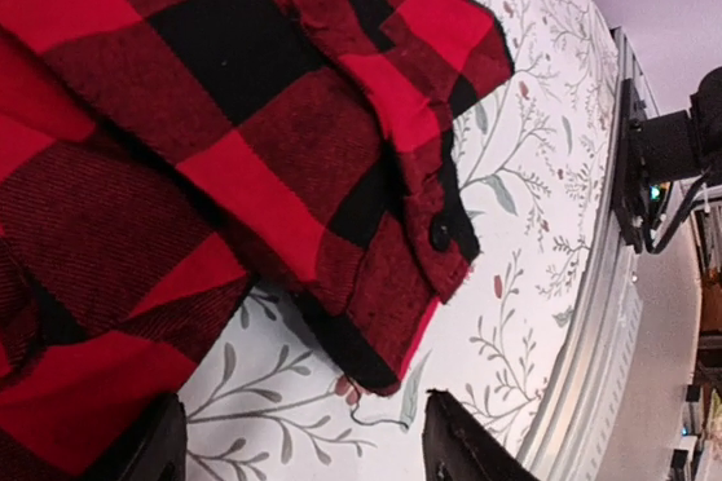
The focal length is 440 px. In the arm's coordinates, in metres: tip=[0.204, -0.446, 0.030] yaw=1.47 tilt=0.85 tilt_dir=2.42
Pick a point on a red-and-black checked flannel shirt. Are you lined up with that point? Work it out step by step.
Red-and-black checked flannel shirt: at (174, 93)
Going straight down, the gripper lands at: (255, 392)
Gap right in the image ≈ -0.032 m
Gap up in the image ≈ 0.074 m
Image right, in the arm's axes = (cos(yaw), sin(yaw)) = (cos(1.47), sin(1.47)) = (0.101, 0.995)
Image up, in the arm's axes = (-sin(yaw), cos(yaw)) = (-0.995, 0.101)
Move = gap right × image right + gap up × image up = -0.032 × (0.101, 0.995) + 0.074 × (-0.995, 0.101) = (-0.077, -0.024) m
New position = tip + move = (0.204, -0.446) + (-0.077, -0.024) = (0.127, -0.470) m
Distance to move = √((-0.077)² + (-0.024)²) = 0.081 m
Lined up (within 0.02 m)? 0.081 ≥ 0.02, so no
